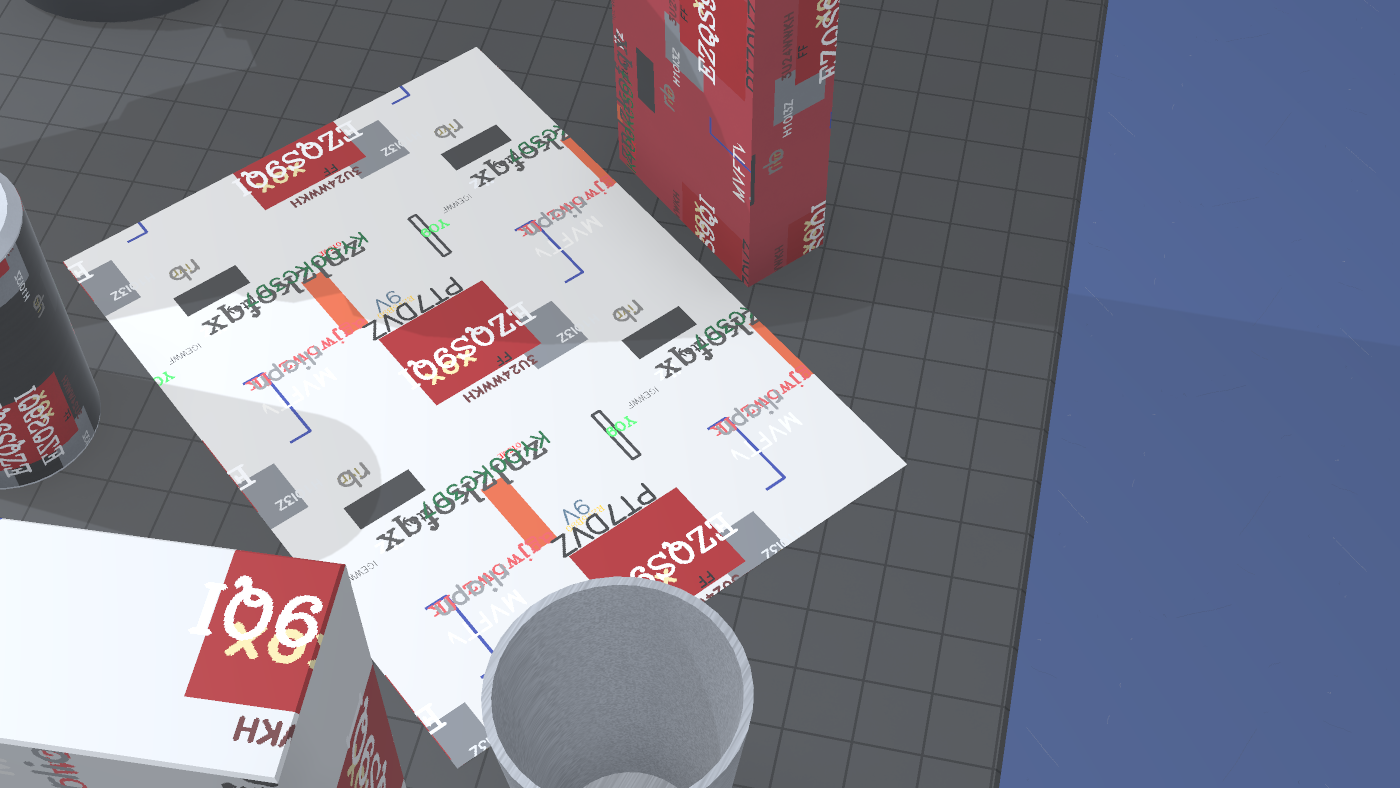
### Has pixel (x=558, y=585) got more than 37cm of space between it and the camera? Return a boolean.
True

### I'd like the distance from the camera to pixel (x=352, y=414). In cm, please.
79.7cm

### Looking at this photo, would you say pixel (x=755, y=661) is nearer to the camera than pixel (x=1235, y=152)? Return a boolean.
True

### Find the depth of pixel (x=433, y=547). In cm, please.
75.9cm

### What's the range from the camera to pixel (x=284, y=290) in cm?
83.6cm

